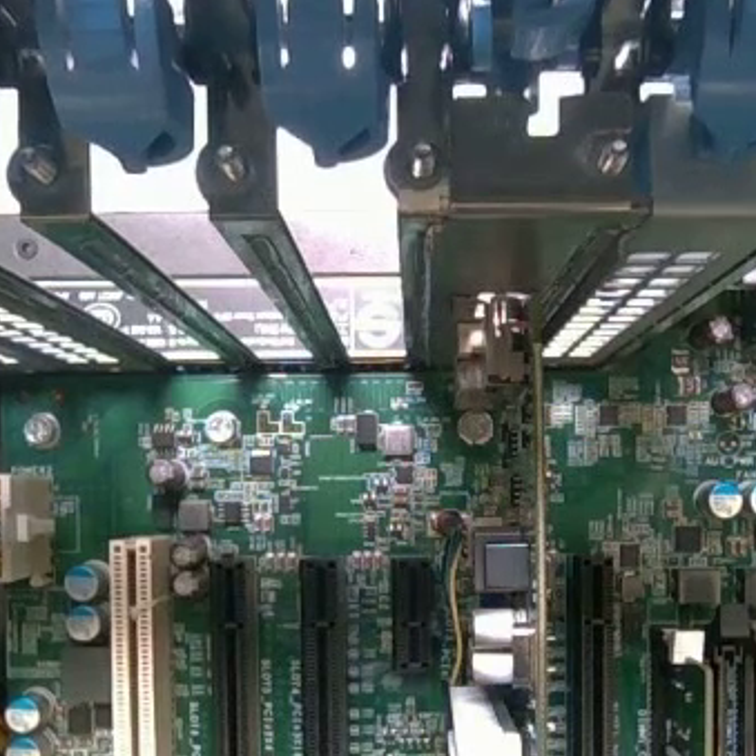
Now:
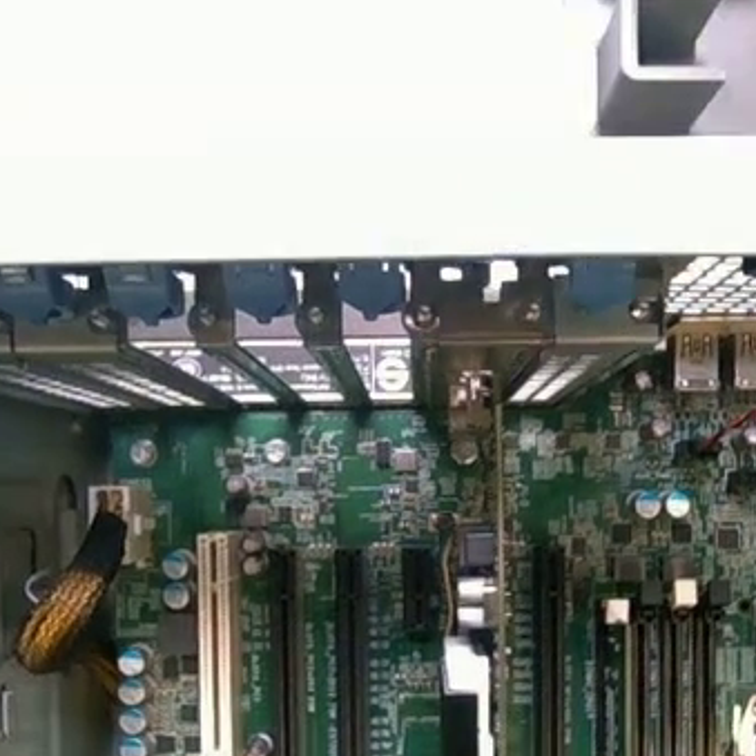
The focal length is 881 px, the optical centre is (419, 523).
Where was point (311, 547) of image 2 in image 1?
[267, 557]
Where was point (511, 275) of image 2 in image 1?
[576, 88]
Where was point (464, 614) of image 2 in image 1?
[483, 660]
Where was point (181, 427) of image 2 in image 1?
[94, 395]
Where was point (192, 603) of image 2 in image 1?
[104, 633]
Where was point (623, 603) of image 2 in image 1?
[696, 635]
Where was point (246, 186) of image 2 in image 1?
out of view
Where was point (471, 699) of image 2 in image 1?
out of view
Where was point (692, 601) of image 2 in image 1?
out of view
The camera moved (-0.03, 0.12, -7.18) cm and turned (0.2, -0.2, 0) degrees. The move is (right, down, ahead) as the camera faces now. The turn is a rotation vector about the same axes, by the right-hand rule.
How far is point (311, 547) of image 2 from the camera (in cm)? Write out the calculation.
In image 1: (267, 557)
Lens distortion: small
Without the rotation = (267, 557) rotated by (-0.2, 0.2, 0) degrees = (270, 560)
Shift in x = 270 - 311 = -41 px
Pixels from centre = 270 - 419 = -149 px
Depth = (focal length * move right - pixels from centre * move ahead) / shift = (881 * (-0.03) - (-149) * (-7.18)) / (-41) = (-26.43 - 1069.82) / (-41) = -1096.25 / (-41) = 26.7 cm
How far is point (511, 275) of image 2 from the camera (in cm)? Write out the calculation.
In image 1: (576, 88)
Lens distortion: small
Without the rotation = (576, 88) rotated by (-0.2, 0.2, 0) degrees = (579, 92)
Shift in y = 92 - 275 = -183 px
Pixels from centre = 92 - 523 = -431 px
Depth = (focal length * move down - pixels from centre * move ahead) / shift = (881 * 0.12 - (-431) * (-7.18)) / (-183) = (105.72 - 3094.58) / (-183) = -2988.86 / (-183) = 16.3 cm
